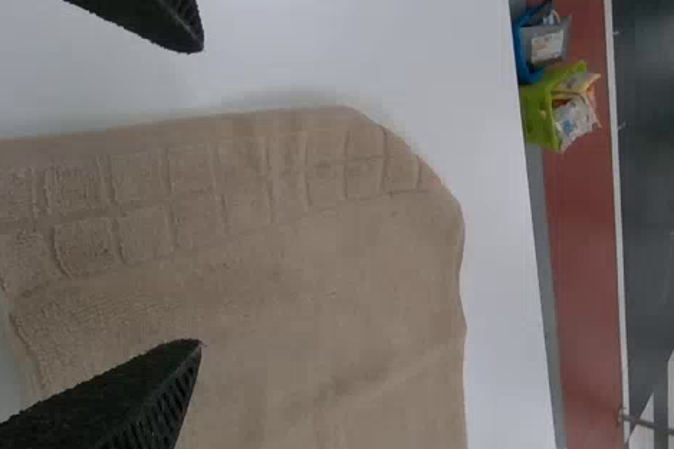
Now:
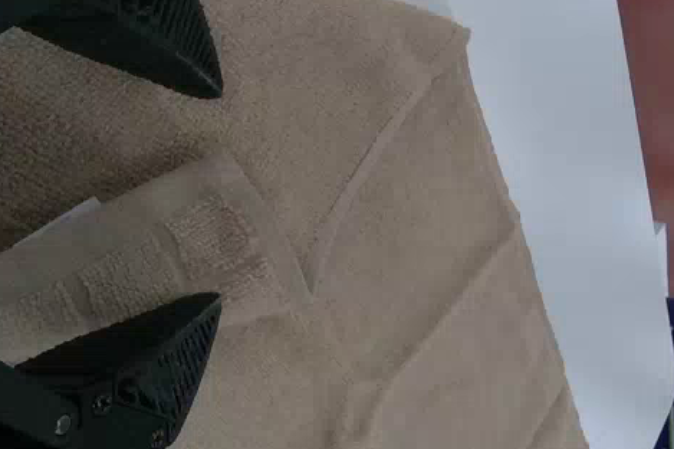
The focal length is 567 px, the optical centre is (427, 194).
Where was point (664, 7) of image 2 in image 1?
[596, 267]
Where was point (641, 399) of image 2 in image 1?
out of view
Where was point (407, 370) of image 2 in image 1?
out of view
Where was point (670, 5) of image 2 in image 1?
[601, 264]
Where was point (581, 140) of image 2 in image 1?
out of view
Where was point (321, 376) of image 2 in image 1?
out of view
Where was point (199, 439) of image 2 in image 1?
out of view
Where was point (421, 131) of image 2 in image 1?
out of view
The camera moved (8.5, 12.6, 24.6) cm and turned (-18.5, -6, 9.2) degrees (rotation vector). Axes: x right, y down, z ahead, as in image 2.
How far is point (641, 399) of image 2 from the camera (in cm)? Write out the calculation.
Match in image 1: out of view, so can't triangulate
Estimated depth ≈ 65.9 cm
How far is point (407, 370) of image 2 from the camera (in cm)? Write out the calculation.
Match in image 1: out of view, so can't triangulate
Estimated depth ≈ 32.3 cm
